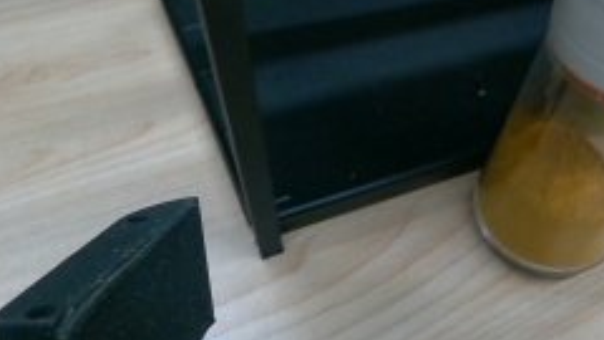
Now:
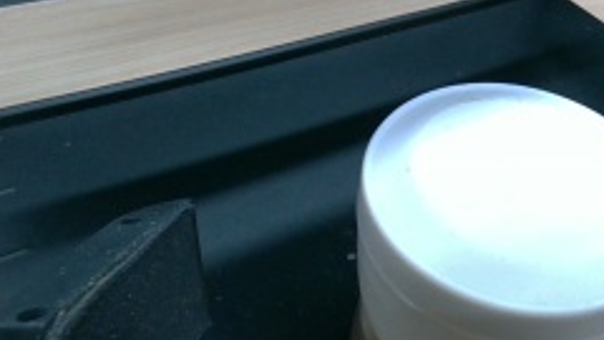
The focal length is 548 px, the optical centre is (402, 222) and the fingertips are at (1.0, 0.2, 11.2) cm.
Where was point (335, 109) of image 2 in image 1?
out of view
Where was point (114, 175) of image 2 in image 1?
[285, 20]
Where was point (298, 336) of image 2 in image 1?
[445, 141]
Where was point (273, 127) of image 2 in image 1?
out of view
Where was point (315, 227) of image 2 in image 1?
[450, 71]
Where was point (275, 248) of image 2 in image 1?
[420, 81]
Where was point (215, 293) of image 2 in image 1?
[376, 107]
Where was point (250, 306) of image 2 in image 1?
[405, 118]
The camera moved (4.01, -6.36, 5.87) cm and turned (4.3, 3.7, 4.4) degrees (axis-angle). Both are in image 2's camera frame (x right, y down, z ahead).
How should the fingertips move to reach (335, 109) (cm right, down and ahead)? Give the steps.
Match in image 1: out of view, so can't triangulate
Depth ≈ 30.2 cm
Right of the camera = (x - centre x) * depth / focal length = (335 - 402) * 30.2 / 548 = -3.7 cm
Down from the camera = (y - centre y) * depth / focal length = (109 - 222) * 30.2 / 548 = -6.2 cm
From the fingertips = (right, down, depth) - fingertips = (-3.7, -6.2, 30.2) - (1.0, 0.2, 11.2) = (-4.7, -6.4, 19.0) cm
Between the fingers? no
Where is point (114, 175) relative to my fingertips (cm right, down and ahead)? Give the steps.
Match in image 1: (285, 20)
Lens distortion: small
Corrected for the turn = (285, 20) rotated by (-4.3, -3.7, -4.4) degrees = (237, 73)
Parallax in x = 237 - 114 = 123 px
Pixels from centre = 237 - 402 = -165 px
Depth = (focal length * move right - pixels from centre * move ahead) / parallax = (548 * 4.01 - (-165) * 5.87) / 123 = (2197.48 - (-968.55)) / 123 = 3166.03 / 123 = 25.7 cm
Right of the camera = (x - centre x) * depth / focal length = (114 - 402) * 25.7 / 548 = -13.5 cm
Down from the camera = (y - centre y) * depth / focal length = (175 - 222) * 25.7 / 548 = -2.2 cm
From the fingertips = (right, down, depth) - fingertips = (-13.5, -2.2, 25.7) - (1.0, 0.2, 11.2) = (-14.5, -2.4, 14.5) cm
Between the fingers? no
